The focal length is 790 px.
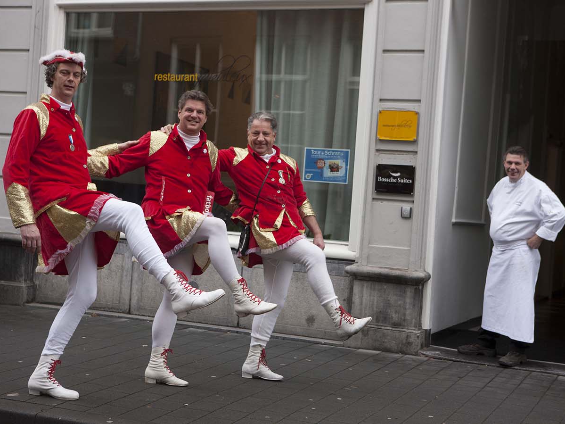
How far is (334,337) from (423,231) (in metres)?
1.37

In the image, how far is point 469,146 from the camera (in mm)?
8463

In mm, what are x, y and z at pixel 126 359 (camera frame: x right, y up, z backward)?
(-1237, -1169, -6296)

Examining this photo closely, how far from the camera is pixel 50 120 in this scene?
4.82 meters

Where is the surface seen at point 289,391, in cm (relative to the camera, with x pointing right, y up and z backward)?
(5, -124, -545)

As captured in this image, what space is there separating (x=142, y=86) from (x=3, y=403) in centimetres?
505

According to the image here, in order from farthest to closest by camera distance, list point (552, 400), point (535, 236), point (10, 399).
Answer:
point (535, 236) → point (552, 400) → point (10, 399)

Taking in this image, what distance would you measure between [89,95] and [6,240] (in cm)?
196

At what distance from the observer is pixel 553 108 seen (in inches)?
485

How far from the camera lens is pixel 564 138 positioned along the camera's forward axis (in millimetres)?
13128

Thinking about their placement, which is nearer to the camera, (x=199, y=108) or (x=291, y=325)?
(x=199, y=108)

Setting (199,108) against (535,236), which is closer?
(199,108)

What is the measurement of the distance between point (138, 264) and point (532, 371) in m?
4.15

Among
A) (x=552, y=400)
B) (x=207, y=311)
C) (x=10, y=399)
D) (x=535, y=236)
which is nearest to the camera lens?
(x=10, y=399)

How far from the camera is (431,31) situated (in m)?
7.34

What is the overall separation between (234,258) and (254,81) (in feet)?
6.39

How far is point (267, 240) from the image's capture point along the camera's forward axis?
18.2 feet

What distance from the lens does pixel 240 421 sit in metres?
4.56

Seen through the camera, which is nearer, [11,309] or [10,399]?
[10,399]

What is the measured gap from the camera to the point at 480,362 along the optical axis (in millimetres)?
7007

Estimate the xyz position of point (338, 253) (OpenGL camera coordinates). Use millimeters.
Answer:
(556, -415, -7909)

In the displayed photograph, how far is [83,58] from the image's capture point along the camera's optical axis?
4968 millimetres

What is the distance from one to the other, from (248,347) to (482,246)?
3532mm
